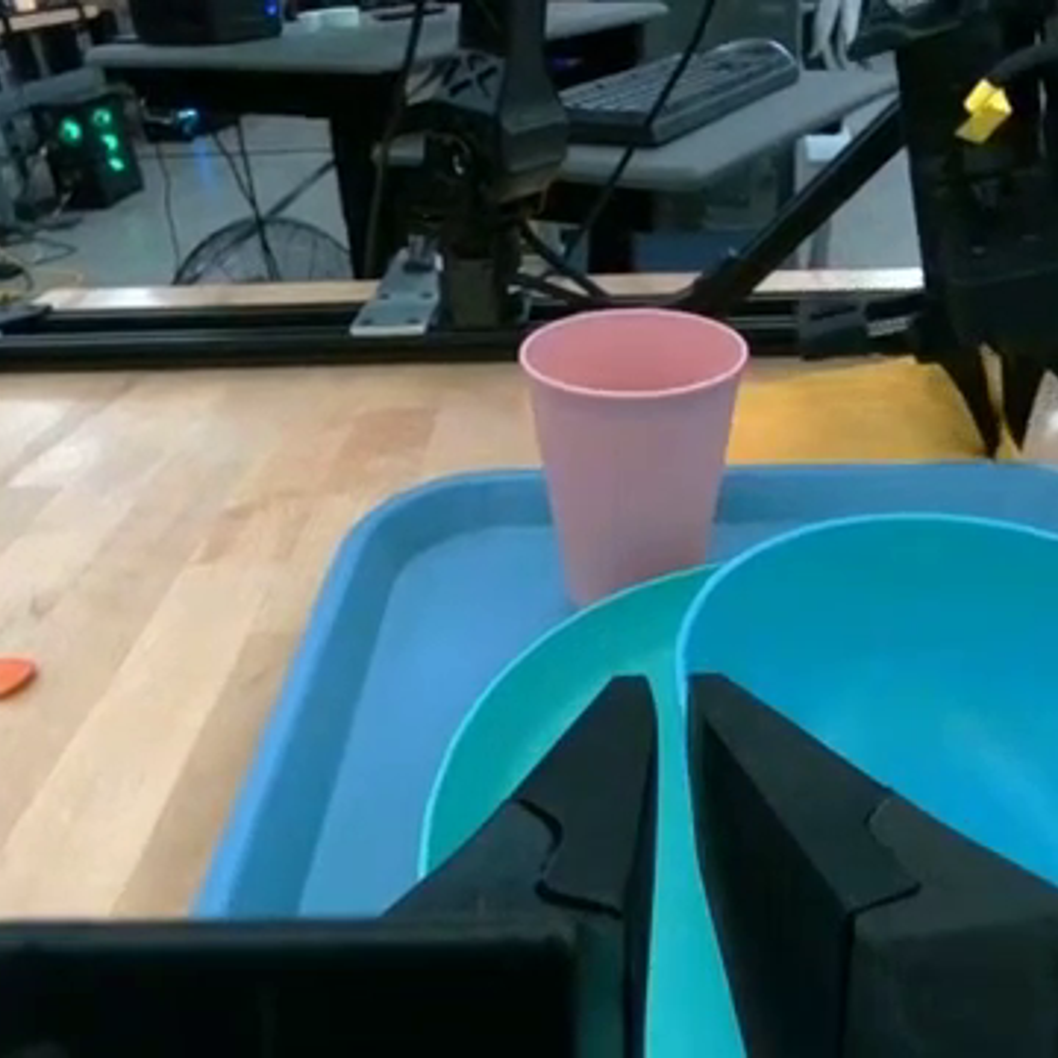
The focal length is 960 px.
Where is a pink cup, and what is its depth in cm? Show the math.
Position in the image: (633, 368)
Opposite edges: (625, 311), (676, 567)
Span in the image = √((676 - 625)² + (567 - 311)²) = 261 px
True span ≈ 10.2 cm
Depth = focal length · true span / span in the image = 960 · 10.2 / 261 = 37.5 cm
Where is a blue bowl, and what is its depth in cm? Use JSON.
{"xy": [1012, 671], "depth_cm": 27.4}
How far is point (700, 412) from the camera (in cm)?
32.4
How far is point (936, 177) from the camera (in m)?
0.41
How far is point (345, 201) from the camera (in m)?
1.03
